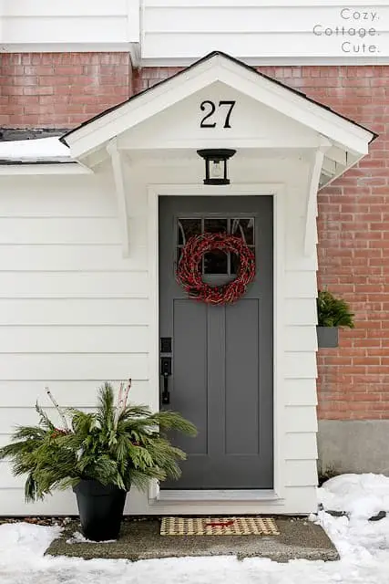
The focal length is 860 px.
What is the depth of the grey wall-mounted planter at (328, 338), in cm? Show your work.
Edges: (327, 326), (327, 348)
Real size ≈ 16.8 cm
Apparent size = 348 − 326 = 22 px
Depth = focal length × real size ÷ apparent size = 860 × 16.8 ÷ 22 = 656.7 cm
